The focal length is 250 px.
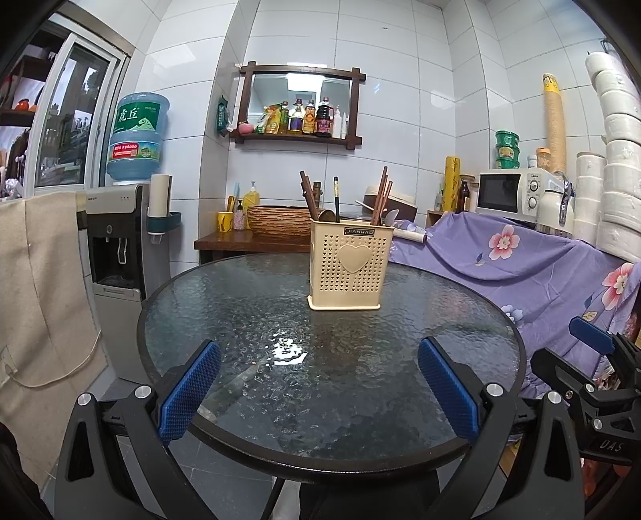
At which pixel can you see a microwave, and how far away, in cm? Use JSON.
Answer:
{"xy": [517, 194], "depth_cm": 79.0}

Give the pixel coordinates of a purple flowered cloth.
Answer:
(533,272)

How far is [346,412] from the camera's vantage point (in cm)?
21.2

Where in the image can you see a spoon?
(327, 216)

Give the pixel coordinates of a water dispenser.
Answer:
[120, 256]

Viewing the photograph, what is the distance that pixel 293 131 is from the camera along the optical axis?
121.9 centimetres

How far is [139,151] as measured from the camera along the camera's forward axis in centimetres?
69.9

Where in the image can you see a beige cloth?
(36,288)

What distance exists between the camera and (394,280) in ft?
2.104

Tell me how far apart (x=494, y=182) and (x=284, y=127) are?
117.0cm

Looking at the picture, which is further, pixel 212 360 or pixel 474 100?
pixel 474 100

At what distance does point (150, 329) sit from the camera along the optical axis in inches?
11.97

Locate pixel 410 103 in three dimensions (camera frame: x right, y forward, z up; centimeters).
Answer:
(60.1, 128.0, 110.5)

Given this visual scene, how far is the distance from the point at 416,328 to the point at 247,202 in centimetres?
119.1

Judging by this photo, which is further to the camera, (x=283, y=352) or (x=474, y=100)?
(x=474, y=100)

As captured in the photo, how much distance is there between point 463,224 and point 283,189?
40.42 inches

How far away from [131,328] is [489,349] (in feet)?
3.999

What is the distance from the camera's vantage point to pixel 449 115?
1309mm

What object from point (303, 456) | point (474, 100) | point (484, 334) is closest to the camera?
point (303, 456)

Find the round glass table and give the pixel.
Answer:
(257, 304)

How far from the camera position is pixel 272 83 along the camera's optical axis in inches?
46.98

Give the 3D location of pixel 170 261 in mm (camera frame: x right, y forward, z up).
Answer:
(-736, 1044, 39)

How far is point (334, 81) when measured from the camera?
1217mm
